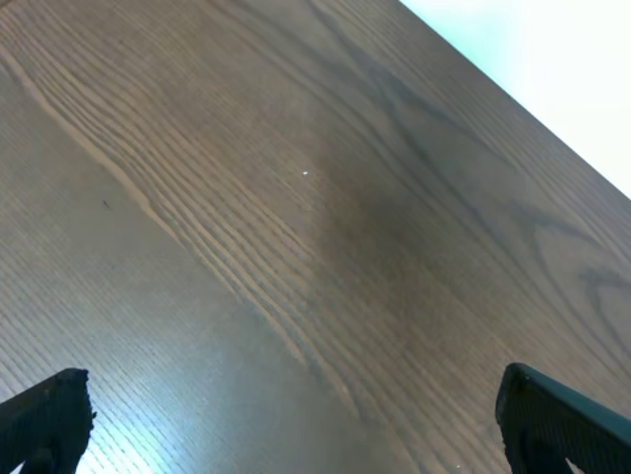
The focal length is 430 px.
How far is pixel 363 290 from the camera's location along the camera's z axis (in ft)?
1.32

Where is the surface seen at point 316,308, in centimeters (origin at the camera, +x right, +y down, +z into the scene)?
(0.0, 6.5, 38.9)

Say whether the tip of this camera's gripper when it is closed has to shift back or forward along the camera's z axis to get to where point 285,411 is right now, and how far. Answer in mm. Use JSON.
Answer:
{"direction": "forward", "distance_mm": 269}

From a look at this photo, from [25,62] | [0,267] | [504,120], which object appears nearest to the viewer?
[0,267]

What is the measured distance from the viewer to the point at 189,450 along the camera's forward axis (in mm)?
343

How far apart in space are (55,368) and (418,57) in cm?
46.8

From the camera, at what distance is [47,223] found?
36.2 centimetres

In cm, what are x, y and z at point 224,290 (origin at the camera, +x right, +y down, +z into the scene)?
(-8.2, 4.8, 37.8)

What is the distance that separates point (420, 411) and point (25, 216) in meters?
0.39

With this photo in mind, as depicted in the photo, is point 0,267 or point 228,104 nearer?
point 0,267

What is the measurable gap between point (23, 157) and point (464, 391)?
0.46 meters

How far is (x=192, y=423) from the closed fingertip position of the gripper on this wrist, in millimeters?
296

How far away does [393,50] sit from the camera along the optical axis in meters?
0.47

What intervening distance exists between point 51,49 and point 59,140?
99 millimetres

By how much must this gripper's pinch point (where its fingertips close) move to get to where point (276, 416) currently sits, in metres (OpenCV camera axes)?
(-0.025, 0.119, 0.267)

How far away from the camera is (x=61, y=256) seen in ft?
1.18

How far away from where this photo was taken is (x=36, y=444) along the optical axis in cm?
7.3

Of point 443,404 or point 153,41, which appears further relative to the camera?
point 153,41

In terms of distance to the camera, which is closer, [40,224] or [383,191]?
[40,224]

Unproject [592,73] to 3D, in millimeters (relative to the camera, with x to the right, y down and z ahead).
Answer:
(245, -145, 394)

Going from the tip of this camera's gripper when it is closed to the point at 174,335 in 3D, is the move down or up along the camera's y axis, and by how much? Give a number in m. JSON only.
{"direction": "down", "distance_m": 0.051}

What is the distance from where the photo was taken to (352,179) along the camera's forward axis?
1.398ft

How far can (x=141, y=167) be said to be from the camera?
1.278 feet

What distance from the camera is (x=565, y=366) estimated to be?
16.56 inches

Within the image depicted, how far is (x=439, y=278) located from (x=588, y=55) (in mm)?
232

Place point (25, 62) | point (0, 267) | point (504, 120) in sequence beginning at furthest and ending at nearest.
point (504, 120)
point (25, 62)
point (0, 267)

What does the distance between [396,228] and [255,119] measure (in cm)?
17.6
